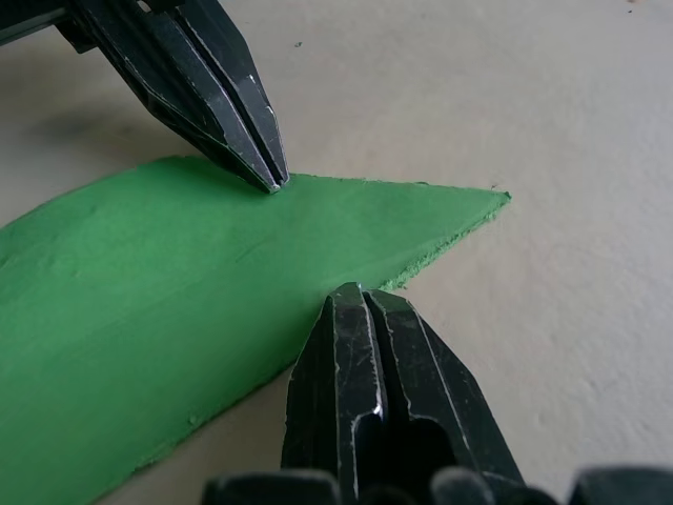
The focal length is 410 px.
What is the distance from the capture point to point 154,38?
10.7cm

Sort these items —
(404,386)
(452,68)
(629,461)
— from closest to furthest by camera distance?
1. (404,386)
2. (629,461)
3. (452,68)

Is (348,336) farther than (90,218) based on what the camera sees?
No

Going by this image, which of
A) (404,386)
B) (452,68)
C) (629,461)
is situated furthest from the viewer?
(452,68)

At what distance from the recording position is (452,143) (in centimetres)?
13.3

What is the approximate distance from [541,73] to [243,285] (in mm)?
135

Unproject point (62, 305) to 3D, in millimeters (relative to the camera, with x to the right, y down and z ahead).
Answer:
(-70, 14, 103)

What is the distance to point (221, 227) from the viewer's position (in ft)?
0.384

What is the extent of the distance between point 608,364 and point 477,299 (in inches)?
1.27

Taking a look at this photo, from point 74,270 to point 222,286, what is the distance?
1.62 inches

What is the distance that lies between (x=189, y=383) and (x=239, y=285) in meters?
0.026

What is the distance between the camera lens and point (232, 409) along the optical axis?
3.49 inches

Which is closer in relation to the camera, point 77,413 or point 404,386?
point 404,386

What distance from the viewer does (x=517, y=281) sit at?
106 millimetres

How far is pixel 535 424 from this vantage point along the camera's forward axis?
0.285 ft

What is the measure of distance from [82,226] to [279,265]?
0.193 ft

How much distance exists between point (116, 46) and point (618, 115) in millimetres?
159

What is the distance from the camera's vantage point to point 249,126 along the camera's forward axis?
0.115m

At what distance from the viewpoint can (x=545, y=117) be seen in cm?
14.0

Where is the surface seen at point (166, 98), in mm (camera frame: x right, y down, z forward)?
(-46, -41, 109)

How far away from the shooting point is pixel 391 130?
0.137 meters

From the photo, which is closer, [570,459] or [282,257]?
[570,459]

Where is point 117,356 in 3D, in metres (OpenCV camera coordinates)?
(-0.052, 0.025, 0.096)
